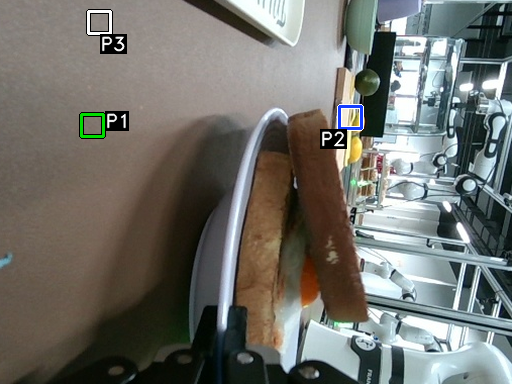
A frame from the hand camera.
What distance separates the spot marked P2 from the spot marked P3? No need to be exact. 948 mm
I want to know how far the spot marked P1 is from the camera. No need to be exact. 119 mm
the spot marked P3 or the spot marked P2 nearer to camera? the spot marked P3
